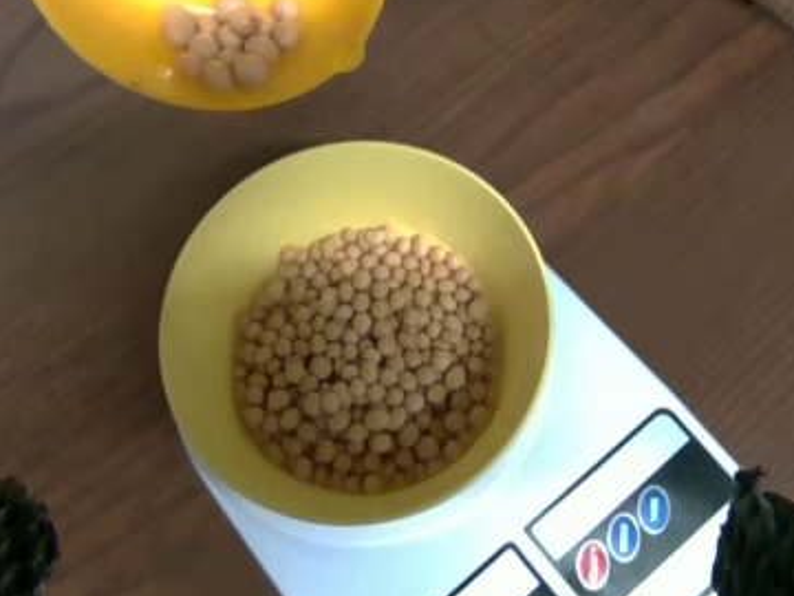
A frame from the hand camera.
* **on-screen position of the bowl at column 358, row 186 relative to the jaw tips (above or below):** above
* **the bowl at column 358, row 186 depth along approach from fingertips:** 0.169 metres
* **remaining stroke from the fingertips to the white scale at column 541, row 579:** 0.103 metres
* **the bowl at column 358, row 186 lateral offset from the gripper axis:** left 0.011 metres
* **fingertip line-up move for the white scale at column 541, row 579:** right 0.052 metres and down 0.128 metres
